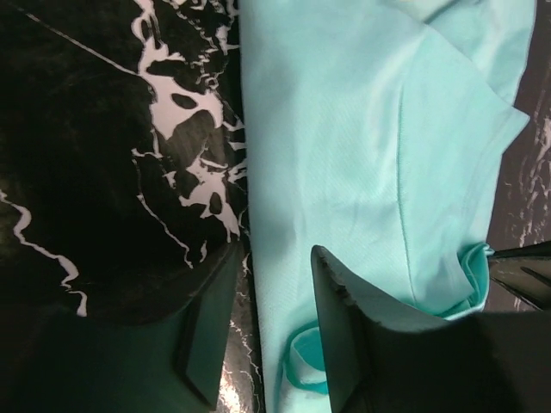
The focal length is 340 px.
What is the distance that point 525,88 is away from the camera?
0.273 metres

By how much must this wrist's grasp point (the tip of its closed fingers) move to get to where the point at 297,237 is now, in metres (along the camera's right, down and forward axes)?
(0.012, -0.006, 0.015)

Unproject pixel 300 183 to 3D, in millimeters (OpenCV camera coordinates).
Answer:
(11, -12, 158)

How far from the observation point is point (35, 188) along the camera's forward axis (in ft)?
0.343

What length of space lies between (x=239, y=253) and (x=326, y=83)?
8.8 cm

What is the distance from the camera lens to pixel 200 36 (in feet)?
0.394

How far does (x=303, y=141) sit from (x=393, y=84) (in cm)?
6.6

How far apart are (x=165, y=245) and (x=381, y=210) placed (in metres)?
0.122

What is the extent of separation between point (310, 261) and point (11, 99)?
13.6 centimetres

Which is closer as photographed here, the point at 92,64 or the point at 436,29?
the point at 92,64

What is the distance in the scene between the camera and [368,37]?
16.0 centimetres

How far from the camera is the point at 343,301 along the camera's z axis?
0.085 meters

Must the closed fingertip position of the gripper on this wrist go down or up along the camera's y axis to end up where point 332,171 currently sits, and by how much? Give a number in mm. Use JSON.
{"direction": "up", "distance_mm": 38}

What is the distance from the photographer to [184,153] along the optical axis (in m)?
0.129

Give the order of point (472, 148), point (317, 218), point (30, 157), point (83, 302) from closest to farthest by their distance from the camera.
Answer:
1. point (30, 157)
2. point (83, 302)
3. point (317, 218)
4. point (472, 148)

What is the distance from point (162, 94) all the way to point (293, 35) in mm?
60

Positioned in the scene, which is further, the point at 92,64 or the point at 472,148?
the point at 472,148

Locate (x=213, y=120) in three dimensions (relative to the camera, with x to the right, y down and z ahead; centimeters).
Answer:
(-2.5, -3.5, 13.2)

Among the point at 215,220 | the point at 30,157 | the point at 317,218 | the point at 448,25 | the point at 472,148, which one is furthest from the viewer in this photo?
the point at 472,148

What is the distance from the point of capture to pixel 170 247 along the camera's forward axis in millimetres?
136

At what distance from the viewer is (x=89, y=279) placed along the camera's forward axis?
0.398ft

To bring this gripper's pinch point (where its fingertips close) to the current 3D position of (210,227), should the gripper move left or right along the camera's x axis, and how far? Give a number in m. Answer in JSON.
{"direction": "left", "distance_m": 0.026}

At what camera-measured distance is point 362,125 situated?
16.9 cm

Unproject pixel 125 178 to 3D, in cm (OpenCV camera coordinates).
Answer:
(-5.4, -1.1, 11.9)

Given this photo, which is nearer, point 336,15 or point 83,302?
point 83,302

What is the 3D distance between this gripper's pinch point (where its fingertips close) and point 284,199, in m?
0.025

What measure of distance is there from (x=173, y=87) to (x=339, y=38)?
0.263 feet
